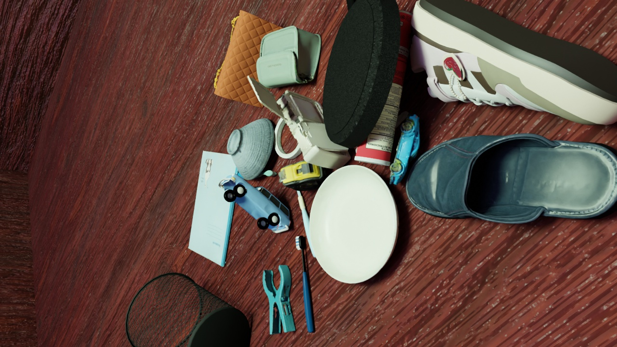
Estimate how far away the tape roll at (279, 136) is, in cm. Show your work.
Edges: (278, 120), (298, 155)
True size parallel to the image plane: about 8.0 cm
Size in the image = sqrt((298 - 278)^2 + (155 - 120)^2) = 40 px
Focal length: about 440 px
Distance = focal length * true size / size in the image = 440 * 8.0 / 40 = 88.0 cm
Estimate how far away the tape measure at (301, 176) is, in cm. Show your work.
Edges: (278, 176), (325, 176)
True size parallel to the image plane: about 8.1 cm
Size in the image = 325 - 278 = 47 px
Distance = focal length * true size / size in the image = 440 * 8.1 / 47 = 75.8 cm
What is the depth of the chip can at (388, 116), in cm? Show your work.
Edges: (399, 11), (373, 163)
True size parallel to the image plane: about 22.3 cm
Size in the image = sqrt((399 - 373)^2 + (163 - 11)^2) = 154 px
Distance = focal length * true size / size in the image = 440 * 22.3 / 154 = 63.7 cm
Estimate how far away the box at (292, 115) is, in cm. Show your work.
Edges: (247, 76), (347, 162)
True size parallel to the image plane: about 21.3 cm
Size in the image = sqrt((347 - 247)^2 + (162 - 76)^2) = 132 px
Distance = focal length * true size / size in the image = 440 * 21.3 / 132 = 71.0 cm
